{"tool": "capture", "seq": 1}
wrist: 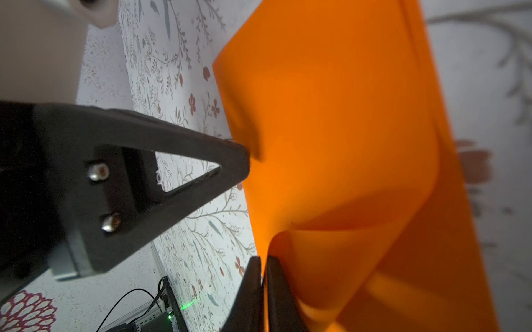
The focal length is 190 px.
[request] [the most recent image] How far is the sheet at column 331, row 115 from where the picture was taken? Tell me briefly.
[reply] 0.068 meters from the camera.
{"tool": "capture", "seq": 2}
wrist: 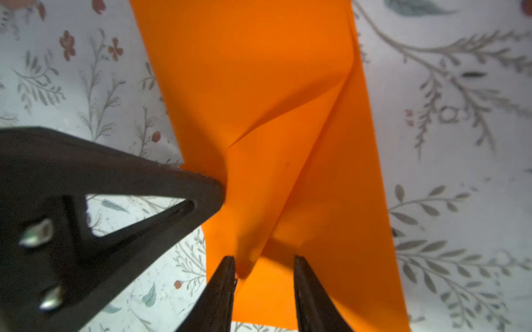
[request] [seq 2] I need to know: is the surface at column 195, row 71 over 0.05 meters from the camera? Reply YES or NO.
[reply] YES
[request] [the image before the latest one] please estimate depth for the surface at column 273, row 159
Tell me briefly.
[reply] Around 0.096 meters.
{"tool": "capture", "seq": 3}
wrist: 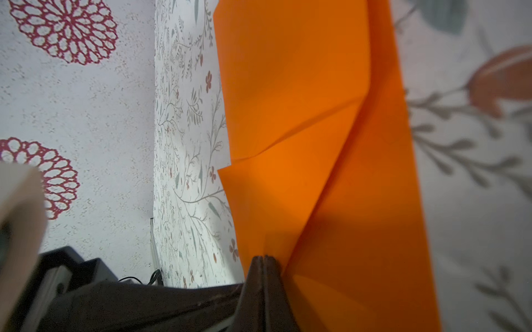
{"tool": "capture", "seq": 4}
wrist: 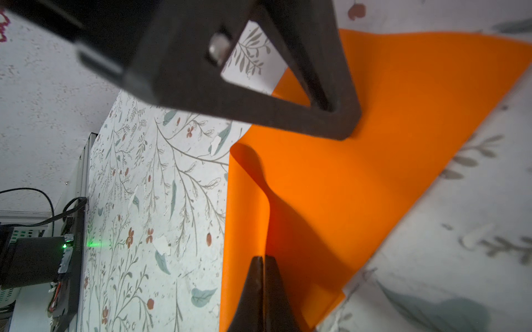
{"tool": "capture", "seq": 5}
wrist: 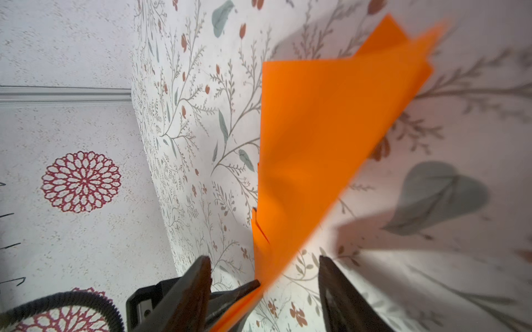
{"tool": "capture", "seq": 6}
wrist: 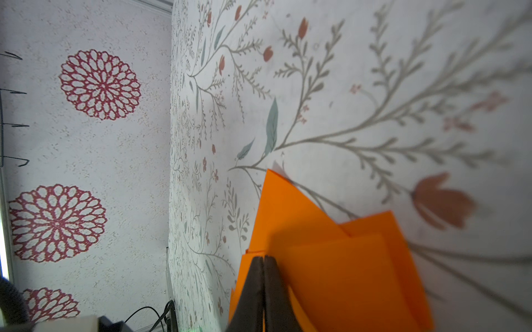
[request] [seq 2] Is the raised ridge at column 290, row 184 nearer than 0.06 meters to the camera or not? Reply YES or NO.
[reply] NO
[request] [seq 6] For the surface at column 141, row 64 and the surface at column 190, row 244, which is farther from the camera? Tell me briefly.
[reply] The surface at column 141, row 64 is further.
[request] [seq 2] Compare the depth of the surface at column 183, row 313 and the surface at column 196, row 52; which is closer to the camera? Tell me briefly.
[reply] Closer: the surface at column 196, row 52
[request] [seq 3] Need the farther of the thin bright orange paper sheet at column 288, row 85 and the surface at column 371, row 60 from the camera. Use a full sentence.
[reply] My answer is the thin bright orange paper sheet at column 288, row 85.
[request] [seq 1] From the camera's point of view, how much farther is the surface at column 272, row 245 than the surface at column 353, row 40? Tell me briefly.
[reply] Around 0.044 meters deeper.
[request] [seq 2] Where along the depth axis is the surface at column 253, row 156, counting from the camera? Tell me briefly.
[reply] It's 0.096 meters away.
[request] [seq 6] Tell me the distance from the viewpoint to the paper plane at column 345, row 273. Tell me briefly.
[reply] Estimated at 0.063 meters.
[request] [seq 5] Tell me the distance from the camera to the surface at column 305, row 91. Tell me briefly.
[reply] Approximately 0.093 meters.
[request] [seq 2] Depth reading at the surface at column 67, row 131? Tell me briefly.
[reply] Looks like 0.142 meters.
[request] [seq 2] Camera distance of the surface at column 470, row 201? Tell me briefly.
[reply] Approximately 0.072 meters.
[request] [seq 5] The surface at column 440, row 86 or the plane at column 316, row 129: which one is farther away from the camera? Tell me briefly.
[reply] That would be the plane at column 316, row 129.
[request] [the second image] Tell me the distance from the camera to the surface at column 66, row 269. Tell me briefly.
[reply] I'd estimate 0.065 meters.
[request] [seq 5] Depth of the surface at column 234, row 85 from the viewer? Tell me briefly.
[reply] 0.141 meters.
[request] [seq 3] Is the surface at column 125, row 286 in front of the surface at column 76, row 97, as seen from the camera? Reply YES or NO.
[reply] YES
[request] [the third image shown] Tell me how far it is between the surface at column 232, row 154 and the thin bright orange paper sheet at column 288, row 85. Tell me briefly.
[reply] Straight line: 0.062 meters.
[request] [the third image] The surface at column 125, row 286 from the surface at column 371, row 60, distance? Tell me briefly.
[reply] Around 0.133 meters.
